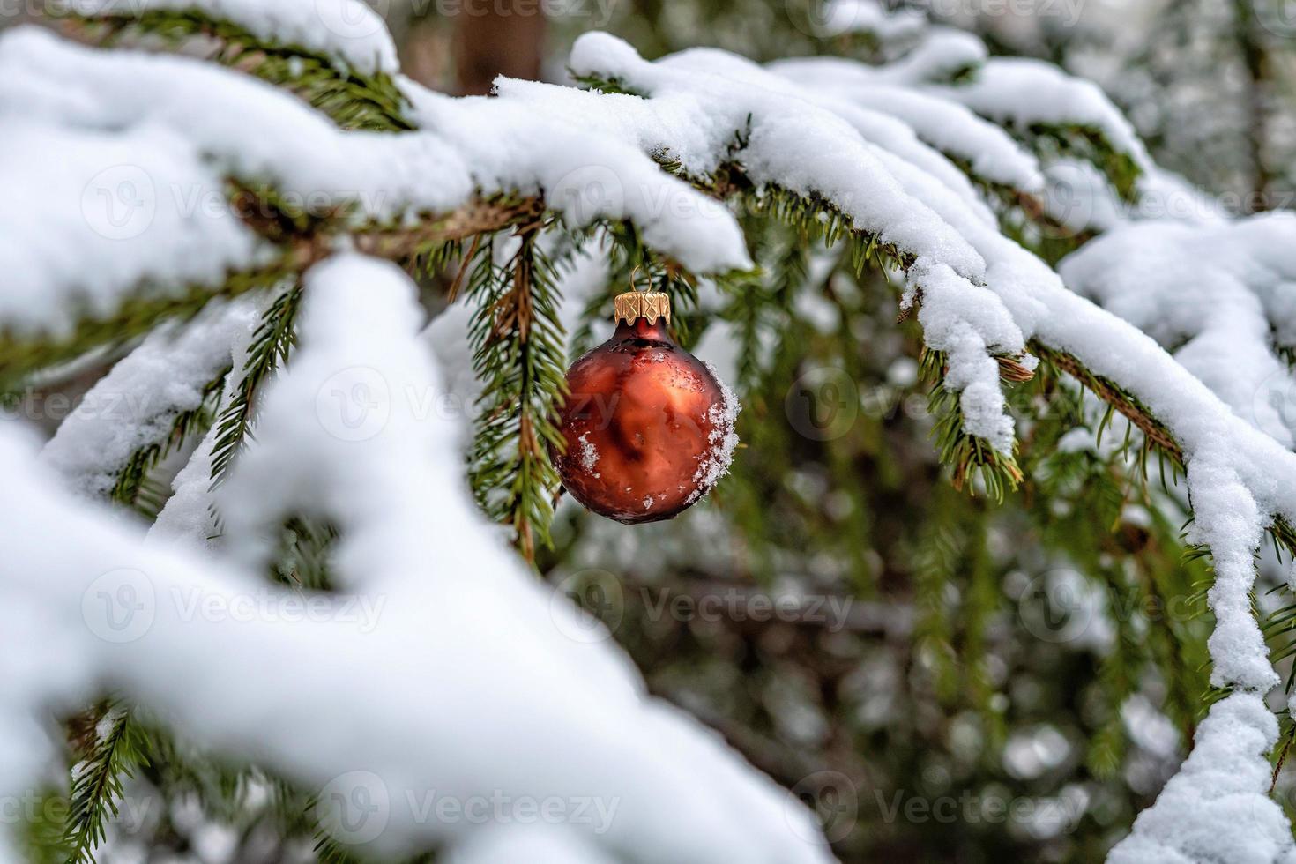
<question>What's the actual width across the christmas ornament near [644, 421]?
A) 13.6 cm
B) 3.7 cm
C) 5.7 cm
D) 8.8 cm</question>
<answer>C</answer>
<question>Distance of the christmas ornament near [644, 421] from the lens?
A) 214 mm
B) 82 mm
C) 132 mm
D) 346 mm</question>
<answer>D</answer>
